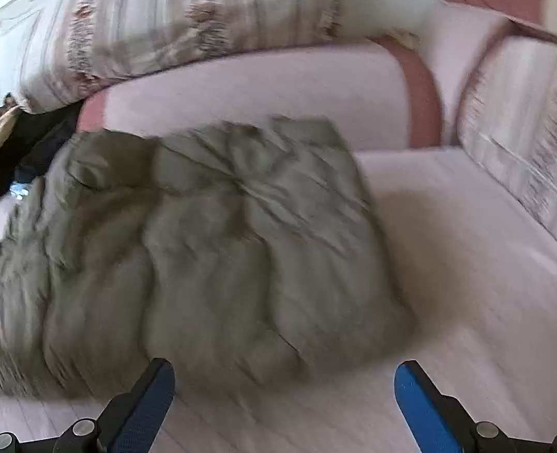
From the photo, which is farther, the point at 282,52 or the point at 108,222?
the point at 282,52

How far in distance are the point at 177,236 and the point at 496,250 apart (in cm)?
41.9

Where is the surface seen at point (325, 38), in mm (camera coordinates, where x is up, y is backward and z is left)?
(407, -592, -94)

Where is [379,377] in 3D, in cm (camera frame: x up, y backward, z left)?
(-14.0, -26.7, -9.7)

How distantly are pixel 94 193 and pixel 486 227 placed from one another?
528 mm

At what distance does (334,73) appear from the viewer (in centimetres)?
58.9

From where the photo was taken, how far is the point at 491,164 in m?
0.540

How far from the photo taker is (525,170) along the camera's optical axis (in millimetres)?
448

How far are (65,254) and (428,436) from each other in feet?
0.918

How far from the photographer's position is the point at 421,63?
63.8cm

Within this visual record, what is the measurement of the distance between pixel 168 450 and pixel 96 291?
154mm

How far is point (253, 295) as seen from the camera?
0.807 feet

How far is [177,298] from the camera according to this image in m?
0.241

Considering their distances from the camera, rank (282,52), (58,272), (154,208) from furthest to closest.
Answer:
(282,52)
(154,208)
(58,272)

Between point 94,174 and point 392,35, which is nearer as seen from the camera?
point 94,174

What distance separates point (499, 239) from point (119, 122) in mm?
717

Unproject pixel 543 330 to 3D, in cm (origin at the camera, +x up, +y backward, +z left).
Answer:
(-11.0, -27.0, -32.1)

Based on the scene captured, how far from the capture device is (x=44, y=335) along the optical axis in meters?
0.197

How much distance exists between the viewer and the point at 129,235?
26.5 centimetres

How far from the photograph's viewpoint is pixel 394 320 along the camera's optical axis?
233 millimetres

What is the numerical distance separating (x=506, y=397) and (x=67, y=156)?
52.9 centimetres

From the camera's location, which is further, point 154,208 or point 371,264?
point 154,208

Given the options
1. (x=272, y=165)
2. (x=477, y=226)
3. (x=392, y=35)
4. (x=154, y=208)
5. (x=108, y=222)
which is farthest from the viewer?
(x=392, y=35)
